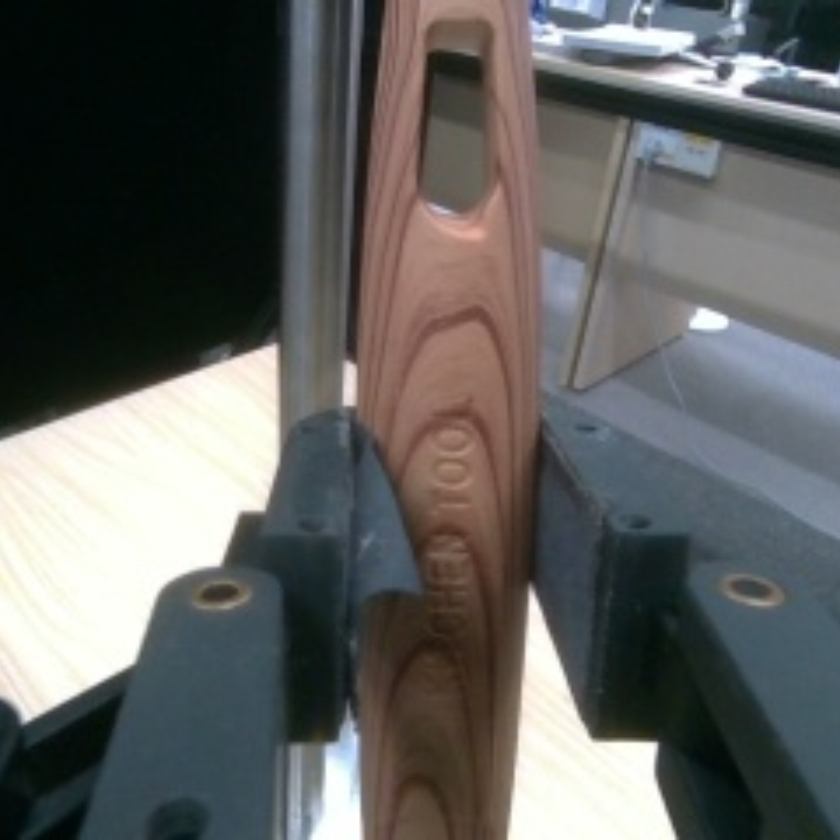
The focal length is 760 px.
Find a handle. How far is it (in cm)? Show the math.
Pixel: (449, 348)
Edges: (365, 420), (537, 420)
Apparent span = 537 - 365 = 172 px
Actual span: about 2.1 cm
Distance from the camera = focal length * actual span / apparent span = 760 * 2.1 / 172 = 9.3 cm
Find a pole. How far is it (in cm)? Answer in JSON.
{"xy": [316, 211], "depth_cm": 20.3}
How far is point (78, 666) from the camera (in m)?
0.408
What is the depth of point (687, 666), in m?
0.071
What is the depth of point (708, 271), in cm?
170.2
